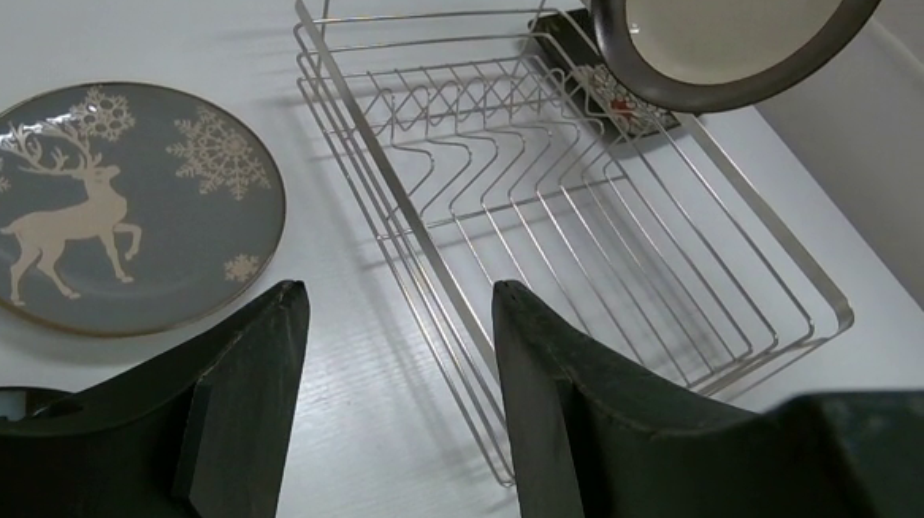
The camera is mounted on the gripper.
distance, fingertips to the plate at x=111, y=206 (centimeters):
34.7
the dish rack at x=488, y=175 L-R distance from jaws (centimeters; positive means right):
+6.9
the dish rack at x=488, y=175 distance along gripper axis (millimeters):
313
